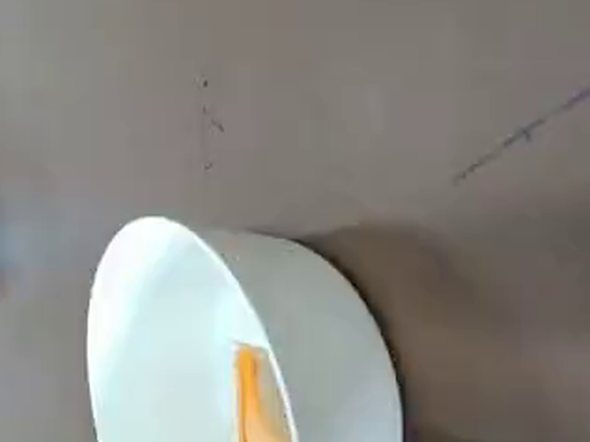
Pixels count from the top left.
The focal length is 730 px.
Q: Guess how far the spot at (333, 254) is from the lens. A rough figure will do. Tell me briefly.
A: From where the picture was taken, the spot at (333, 254) is about 0.21 metres away.
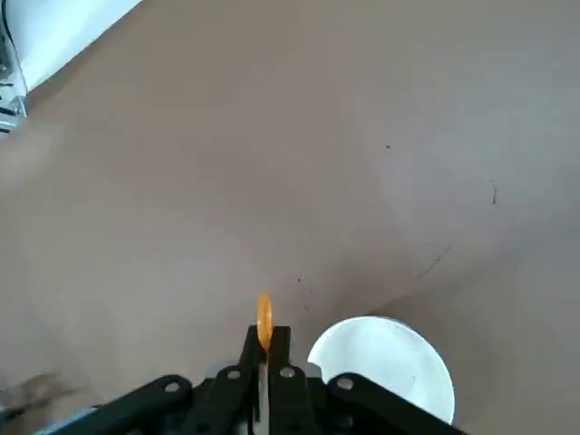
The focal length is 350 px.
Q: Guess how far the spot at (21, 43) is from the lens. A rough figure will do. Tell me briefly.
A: From where the picture was taken, the spot at (21, 43) is about 0.51 metres away.
